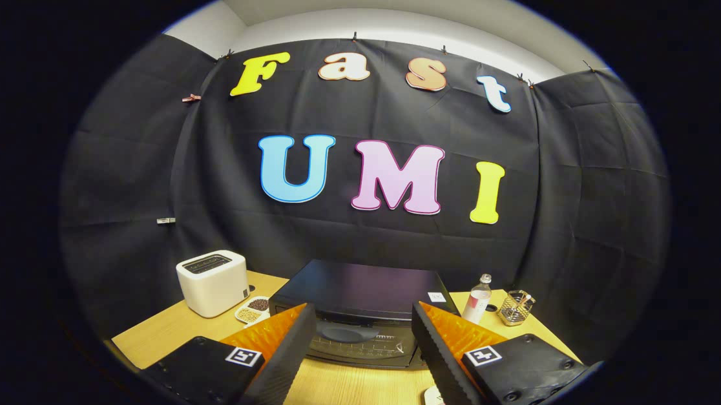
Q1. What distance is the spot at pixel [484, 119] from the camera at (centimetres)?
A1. The spot at pixel [484, 119] is at a depth of 82.9 cm.

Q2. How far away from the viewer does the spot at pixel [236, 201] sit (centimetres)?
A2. The depth of the spot at pixel [236, 201] is 80.3 cm.

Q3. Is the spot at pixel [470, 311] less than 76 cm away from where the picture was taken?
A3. yep

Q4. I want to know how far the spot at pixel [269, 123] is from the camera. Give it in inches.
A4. Looking through the camera, the spot at pixel [269, 123] is about 32.3 in away.

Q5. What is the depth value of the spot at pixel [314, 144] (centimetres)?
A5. Seen from the camera, the spot at pixel [314, 144] lies at a depth of 81.7 cm.

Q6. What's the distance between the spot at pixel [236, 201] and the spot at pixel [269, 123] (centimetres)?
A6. A string stretched from the spot at pixel [236, 201] to the spot at pixel [269, 123] would measure 42.1 cm.

